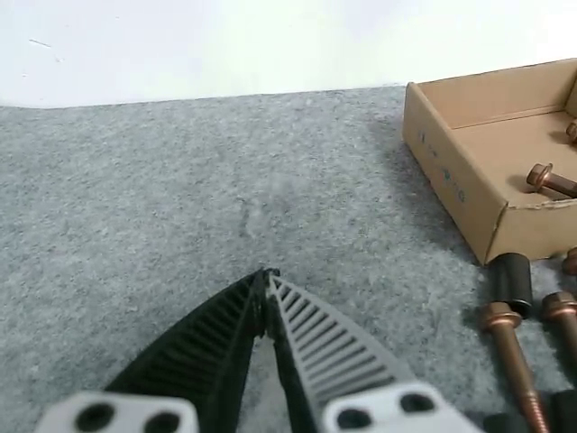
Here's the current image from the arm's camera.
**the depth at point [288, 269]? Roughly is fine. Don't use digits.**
Twenty-six centimetres

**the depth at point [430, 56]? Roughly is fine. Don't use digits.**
Forty-one centimetres

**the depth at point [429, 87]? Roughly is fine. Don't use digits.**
Thirty-two centimetres

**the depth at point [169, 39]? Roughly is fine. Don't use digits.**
Forty-three centimetres

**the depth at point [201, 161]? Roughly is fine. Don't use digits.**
Thirty-seven centimetres

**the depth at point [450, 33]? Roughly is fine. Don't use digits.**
Forty centimetres

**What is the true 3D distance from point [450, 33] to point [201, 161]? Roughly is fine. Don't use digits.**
Twenty-seven centimetres

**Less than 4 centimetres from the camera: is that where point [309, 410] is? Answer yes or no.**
No

